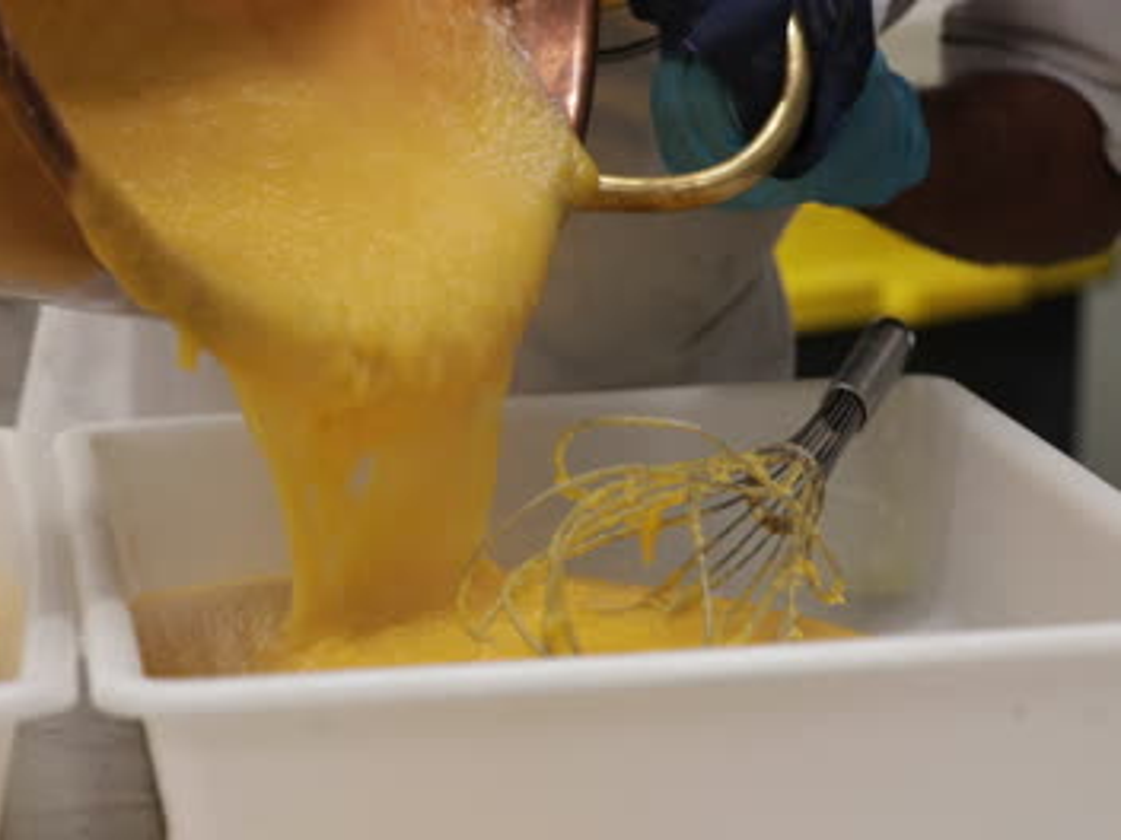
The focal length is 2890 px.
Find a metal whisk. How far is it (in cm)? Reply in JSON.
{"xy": [705, 517], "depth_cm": 164.0}
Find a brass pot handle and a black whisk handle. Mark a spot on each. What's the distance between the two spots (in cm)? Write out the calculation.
Brass pot handle: pixel (727, 170), depth ≈ 149.4 cm
Black whisk handle: pixel (874, 364), depth ≈ 162.5 cm
Difference in the image plane ≈ 13.9 cm
Depth difference = 162.5 − 149.4 = 13.1 cm
Total distance = √(difference in the image plane² + depth difference²) = √(13.9² + 13.1²) = 19.1 cm
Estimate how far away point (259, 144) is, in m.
1.48
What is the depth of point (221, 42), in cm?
150.6
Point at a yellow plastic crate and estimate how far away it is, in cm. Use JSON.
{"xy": [902, 275], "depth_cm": 256.4}
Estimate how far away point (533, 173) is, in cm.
151.7
